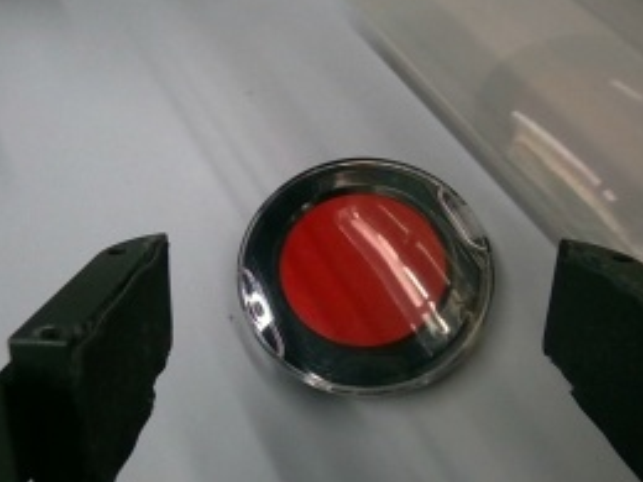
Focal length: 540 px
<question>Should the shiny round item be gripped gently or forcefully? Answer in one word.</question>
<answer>Gently</answer>
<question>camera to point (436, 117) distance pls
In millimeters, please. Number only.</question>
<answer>160</answer>
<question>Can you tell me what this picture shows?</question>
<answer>A round red and black object with a shiny clear cover sits on a pale surface between two black gripper fingers, with a see-through plastic item at the upper right.</answer>
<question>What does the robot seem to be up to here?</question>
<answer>Possibly picking up a round object</answer>
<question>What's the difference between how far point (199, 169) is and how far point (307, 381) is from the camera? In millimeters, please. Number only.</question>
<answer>35</answer>
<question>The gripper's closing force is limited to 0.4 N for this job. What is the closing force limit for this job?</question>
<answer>The closing force limit is 0.4 N.</answer>
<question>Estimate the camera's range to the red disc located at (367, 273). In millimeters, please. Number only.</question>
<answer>132</answer>
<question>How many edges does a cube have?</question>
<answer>A cube has 12 edges.</answer>
